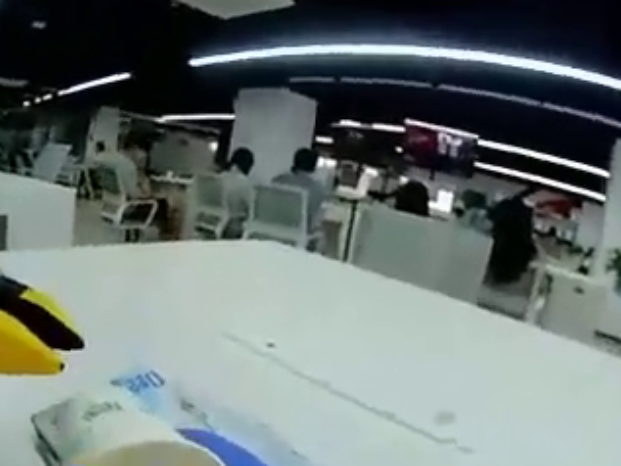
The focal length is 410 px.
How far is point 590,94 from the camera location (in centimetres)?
392.8

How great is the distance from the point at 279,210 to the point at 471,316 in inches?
105.03

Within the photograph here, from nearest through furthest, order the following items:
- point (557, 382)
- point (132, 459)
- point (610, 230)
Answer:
point (132, 459)
point (557, 382)
point (610, 230)

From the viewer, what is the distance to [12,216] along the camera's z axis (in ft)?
5.589

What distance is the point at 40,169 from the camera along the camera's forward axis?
2.436 m

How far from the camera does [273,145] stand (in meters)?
4.983

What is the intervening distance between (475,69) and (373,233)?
3696 mm

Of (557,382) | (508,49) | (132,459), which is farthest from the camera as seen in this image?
(508,49)

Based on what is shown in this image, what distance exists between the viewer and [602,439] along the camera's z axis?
338 millimetres

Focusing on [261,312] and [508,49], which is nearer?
[261,312]

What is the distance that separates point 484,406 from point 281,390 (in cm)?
22.3

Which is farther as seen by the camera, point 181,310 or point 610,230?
point 610,230

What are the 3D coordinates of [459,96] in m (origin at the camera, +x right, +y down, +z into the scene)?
(1.935, -1.801, 4.969)

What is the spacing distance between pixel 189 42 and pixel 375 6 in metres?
2.366

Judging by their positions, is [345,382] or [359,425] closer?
[359,425]

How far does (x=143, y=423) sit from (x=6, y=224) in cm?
213.0

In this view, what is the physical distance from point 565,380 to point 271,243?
2.801 ft

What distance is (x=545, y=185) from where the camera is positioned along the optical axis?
480.4 cm

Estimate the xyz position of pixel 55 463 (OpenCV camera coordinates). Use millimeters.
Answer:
(-147, 130, 180)

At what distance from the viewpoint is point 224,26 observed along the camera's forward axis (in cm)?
426.2

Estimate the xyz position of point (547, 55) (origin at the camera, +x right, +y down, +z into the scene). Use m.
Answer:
(2.450, -1.902, 3.509)

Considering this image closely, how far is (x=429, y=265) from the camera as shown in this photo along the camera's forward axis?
1.478m

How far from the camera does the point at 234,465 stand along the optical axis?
210 millimetres
